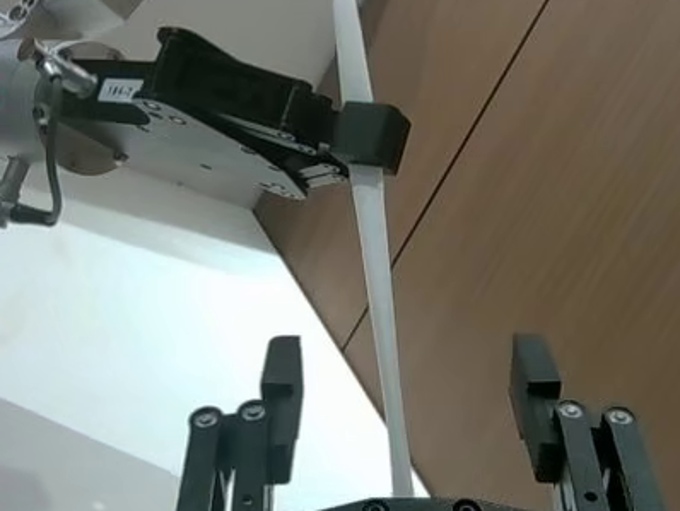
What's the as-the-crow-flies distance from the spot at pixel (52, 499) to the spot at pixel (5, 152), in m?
0.217 metres

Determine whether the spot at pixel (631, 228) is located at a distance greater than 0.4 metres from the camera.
Yes

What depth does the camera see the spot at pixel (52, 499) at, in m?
0.403 metres

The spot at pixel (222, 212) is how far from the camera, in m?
0.893 metres

